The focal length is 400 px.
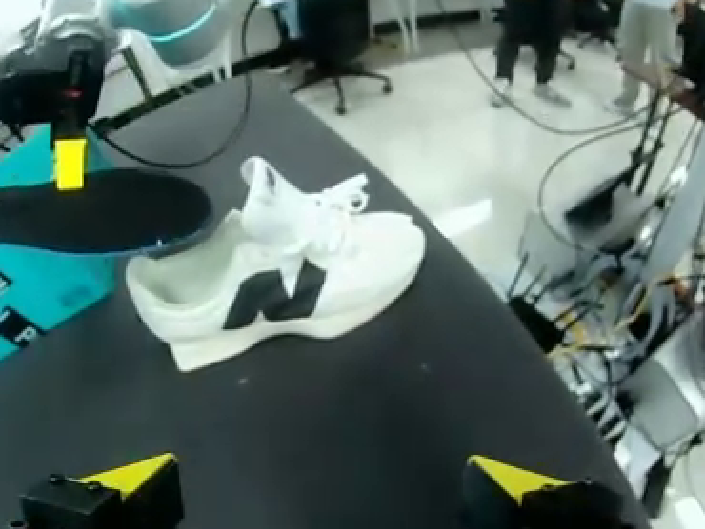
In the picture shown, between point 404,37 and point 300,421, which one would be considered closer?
point 300,421

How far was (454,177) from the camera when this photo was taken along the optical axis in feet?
5.781

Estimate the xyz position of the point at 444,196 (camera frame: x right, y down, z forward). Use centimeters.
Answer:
(39.5, -29.3, 168.0)

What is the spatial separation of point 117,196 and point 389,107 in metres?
2.218

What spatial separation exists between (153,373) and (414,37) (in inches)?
129.20

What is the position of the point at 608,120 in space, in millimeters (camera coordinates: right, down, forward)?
(1632, -956, 2074)

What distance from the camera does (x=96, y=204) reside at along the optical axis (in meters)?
0.259

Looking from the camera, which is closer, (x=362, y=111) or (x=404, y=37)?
(x=362, y=111)

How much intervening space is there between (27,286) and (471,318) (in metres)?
0.524

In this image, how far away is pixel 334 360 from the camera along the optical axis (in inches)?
14.65

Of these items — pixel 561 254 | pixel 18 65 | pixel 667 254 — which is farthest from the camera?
pixel 561 254

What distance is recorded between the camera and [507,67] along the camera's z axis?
229.0cm

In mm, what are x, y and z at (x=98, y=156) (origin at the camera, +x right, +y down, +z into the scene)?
(-463, -214, 621)

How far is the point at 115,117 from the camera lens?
2.705 metres

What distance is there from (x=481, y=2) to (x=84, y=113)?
429.8cm

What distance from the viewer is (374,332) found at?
388 mm

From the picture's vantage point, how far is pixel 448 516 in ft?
0.869

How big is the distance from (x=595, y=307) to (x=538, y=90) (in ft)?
6.271

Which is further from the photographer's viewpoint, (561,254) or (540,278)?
(540,278)

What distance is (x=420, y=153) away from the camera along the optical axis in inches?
75.55

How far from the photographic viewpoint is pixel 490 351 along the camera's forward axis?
35.9 centimetres

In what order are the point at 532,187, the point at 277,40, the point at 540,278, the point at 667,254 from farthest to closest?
the point at 277,40
the point at 532,187
the point at 540,278
the point at 667,254

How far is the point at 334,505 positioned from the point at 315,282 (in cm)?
19.5
